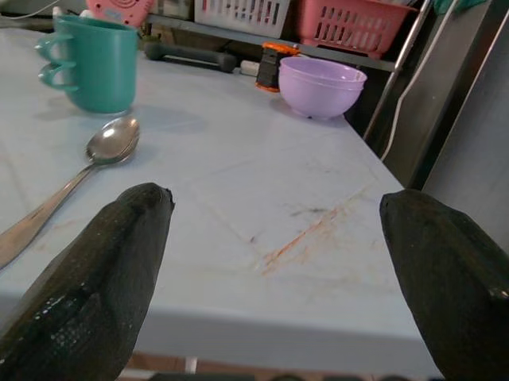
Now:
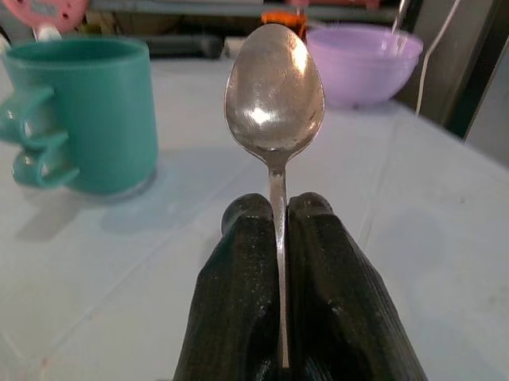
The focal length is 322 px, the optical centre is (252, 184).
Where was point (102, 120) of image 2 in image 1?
[97, 60]
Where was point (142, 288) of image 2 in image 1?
[86, 148]
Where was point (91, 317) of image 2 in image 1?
[52, 149]
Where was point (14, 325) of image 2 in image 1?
[15, 142]
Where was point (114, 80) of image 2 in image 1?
[107, 39]
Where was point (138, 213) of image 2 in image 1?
[107, 124]
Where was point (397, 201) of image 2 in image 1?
[279, 160]
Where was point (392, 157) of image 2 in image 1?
[305, 145]
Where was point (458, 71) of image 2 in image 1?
[434, 121]
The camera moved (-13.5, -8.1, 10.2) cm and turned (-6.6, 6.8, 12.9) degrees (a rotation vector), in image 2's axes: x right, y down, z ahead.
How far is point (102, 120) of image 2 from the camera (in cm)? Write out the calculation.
Same point in image 1: (97, 60)
Lens distortion: small
Corrected for the turn = (97, 60) rotated by (6.6, -6.8, -12.9) degrees = (6, 52)
Shift in x = 6 - 102 = -96 px
Pixels from centre = 6 - 252 = -246 px
Depth = (focal length × move right - pixels from centre × move ahead) / shift = (322 × (-13.5) - (-246) × 10.2) / (-96) = (-4347 - (-2509.2)) / (-96) = -1837.8 / (-96) = 19.1 cm
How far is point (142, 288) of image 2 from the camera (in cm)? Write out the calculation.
Same point in image 1: (86, 148)
Lens distortion: small
Corrected for the turn = (86, 148) rotated by (6.6, -6.8, -12.9) degrees = (23, 152)
Shift in y = 152 - 288 = -136 px
Pixels from centre = 152 - 184 = -32 px
Depth = (focal length × move down - pixels from centre × move ahead) / shift = (322 × (-8.1) - (-32) × 10.2) / (-136) = (-2608.2 - (-326.4)) / (-136) = -2281.8 / (-136) = 16.8 cm
